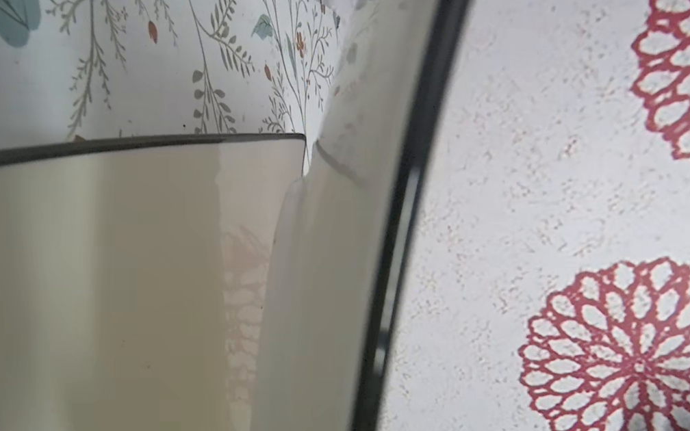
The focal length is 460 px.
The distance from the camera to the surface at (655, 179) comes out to 46 cm.
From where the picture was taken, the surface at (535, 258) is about 49 cm away.
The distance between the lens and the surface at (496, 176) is 49 cm.
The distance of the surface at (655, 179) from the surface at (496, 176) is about 13 cm.
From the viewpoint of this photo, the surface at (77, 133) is 14 cm away.
